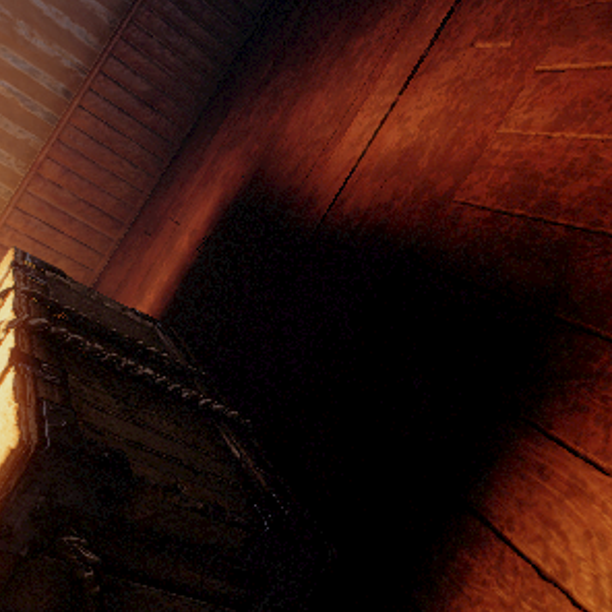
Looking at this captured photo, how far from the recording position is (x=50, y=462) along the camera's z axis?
54.4 inches

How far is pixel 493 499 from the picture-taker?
147 cm

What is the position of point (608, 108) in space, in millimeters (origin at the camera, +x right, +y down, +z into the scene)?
(827, -538, 1769)

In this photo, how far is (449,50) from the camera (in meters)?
2.64

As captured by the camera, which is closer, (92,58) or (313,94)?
(313,94)

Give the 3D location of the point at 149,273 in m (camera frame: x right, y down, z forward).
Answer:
(-1.03, -0.21, 4.44)

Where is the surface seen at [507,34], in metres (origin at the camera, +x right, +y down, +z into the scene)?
(0.73, -0.98, 2.36)

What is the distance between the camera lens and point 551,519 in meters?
1.34

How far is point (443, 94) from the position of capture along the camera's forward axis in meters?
2.51

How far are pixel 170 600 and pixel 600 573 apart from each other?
0.99 m

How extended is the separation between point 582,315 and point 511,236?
39cm

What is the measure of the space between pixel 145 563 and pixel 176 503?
6.8 inches

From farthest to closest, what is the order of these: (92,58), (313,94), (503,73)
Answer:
1. (92,58)
2. (313,94)
3. (503,73)

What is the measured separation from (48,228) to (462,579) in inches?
186

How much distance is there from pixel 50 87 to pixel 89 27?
0.55 m

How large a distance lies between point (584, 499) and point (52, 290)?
232cm

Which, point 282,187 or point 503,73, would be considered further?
point 282,187

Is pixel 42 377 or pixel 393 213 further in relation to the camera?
pixel 393 213

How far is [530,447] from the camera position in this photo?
4.78 ft

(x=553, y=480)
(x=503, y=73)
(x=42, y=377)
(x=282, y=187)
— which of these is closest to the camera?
(x=553, y=480)

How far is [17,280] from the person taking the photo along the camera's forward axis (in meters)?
2.55

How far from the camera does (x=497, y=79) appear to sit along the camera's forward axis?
2.27 m

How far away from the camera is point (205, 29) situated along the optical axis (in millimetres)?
5384
